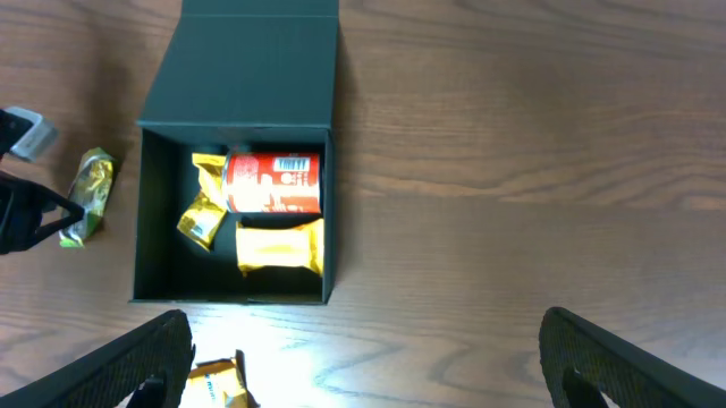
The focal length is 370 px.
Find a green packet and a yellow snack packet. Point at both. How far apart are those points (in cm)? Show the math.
Green packet: at (94, 177), depth ≈ 42.3 cm
Yellow snack packet: at (290, 247), depth ≈ 41.0 cm
Difference in the image plane ≈ 24.4 cm
Depth difference = 42.3 − 41.0 = 1.3 cm
Straight-line distance = √(difference in the image plane² + depth difference²) = √(24.4² + 1.3²) = 24.4 cm
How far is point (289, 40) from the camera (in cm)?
44.2
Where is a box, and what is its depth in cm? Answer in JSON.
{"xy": [241, 94], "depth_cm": 39.5}
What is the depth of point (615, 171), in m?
0.454
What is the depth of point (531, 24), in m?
0.467
